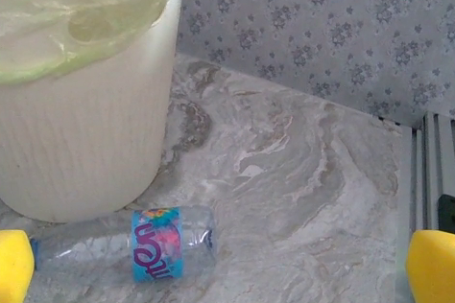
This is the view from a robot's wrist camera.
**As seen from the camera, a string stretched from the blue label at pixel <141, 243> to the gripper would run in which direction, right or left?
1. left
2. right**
2. right

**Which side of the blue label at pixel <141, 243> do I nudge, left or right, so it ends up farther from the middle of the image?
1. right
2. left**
1. right

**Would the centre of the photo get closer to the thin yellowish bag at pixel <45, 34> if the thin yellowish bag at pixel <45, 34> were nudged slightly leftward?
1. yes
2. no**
2. no

